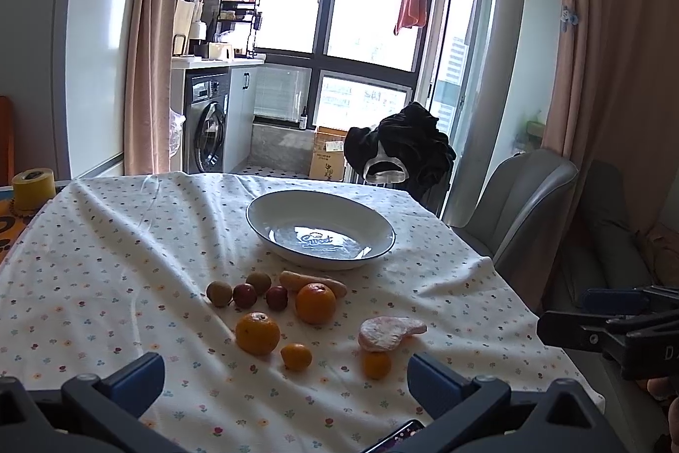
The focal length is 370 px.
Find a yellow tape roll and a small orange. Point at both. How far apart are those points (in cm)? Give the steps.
Yellow tape roll: at (33, 186), depth ≈ 50.8 cm
Small orange: at (315, 303), depth ≈ 37.2 cm
Offset in the image plane ≈ 49.0 cm
Depth offset = 50.8 - 37.2 = 13.6 cm
Total distance = sqrt(offset in the image plane^2 + depth offset^2) = sqrt(49.0^2 + 13.6^2) = 50.9 cm
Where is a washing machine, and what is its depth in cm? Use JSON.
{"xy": [207, 85], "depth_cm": 184.8}
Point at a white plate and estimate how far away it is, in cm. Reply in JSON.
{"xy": [323, 231], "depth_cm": 55.3}
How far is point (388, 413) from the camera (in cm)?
29.7
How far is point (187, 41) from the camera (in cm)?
176.1
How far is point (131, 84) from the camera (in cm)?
116.4
